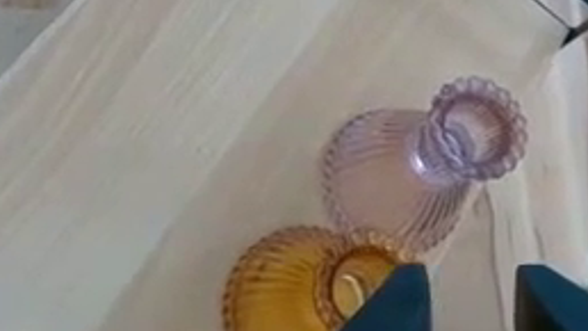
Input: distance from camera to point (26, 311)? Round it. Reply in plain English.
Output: It's about 30 centimetres away.
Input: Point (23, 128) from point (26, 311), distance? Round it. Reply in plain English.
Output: Just about 7 centimetres.
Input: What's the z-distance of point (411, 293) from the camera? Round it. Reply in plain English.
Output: 9 centimetres from the camera.
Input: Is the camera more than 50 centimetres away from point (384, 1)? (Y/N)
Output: N
